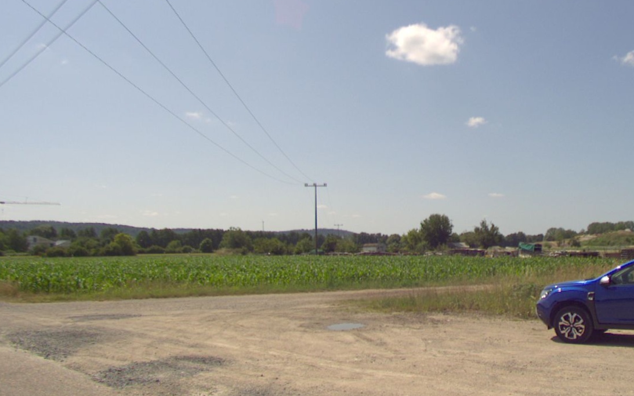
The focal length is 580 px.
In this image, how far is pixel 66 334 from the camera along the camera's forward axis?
12495 millimetres

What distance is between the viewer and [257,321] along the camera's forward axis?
1446 cm

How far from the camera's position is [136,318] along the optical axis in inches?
624

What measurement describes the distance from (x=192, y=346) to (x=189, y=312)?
6840 mm

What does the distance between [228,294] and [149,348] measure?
436 inches

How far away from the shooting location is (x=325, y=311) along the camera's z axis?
54.8 ft

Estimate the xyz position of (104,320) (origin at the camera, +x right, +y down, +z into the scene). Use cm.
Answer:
(-531, 305, 1543)

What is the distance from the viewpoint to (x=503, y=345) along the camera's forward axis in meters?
10.1

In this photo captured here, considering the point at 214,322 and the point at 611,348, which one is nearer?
the point at 611,348

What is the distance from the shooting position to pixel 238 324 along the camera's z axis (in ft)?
46.1

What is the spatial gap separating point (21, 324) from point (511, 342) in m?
11.5

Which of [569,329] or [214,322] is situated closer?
[569,329]

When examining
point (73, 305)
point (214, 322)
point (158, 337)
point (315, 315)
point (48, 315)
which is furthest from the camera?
point (73, 305)

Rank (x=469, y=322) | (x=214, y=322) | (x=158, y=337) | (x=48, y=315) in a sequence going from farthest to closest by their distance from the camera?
(x=48, y=315) > (x=214, y=322) > (x=469, y=322) > (x=158, y=337)

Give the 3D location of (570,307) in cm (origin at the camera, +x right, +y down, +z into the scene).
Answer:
(474, 197, 1017)

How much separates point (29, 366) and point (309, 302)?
1121cm

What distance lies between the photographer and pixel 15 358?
33.2ft

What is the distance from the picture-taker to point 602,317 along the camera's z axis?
374 inches

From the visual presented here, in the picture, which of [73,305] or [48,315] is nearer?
[48,315]

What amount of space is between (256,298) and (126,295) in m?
4.67

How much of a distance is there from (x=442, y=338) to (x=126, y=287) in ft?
55.9

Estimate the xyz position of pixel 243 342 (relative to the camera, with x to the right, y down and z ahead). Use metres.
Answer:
(-1.36, 2.68, 11.12)

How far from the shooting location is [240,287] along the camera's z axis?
75.8 feet
